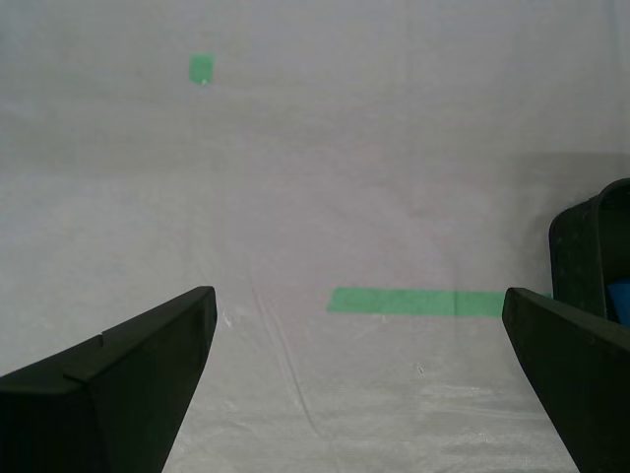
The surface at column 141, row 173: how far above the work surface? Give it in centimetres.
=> 0.0 cm
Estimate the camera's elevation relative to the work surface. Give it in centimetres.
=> 29.3 cm
